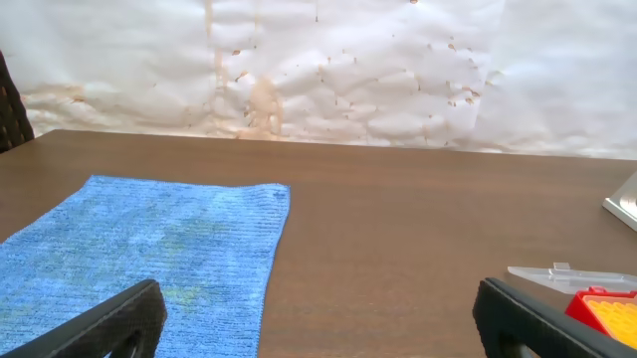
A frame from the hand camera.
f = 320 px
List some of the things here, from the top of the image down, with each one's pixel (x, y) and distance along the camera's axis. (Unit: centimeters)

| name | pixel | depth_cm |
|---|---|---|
| blue towel | [210, 250] | 35.2 |
| clear plastic lid | [561, 277] | 33.6 |
| red and yellow box | [614, 314] | 23.1 |

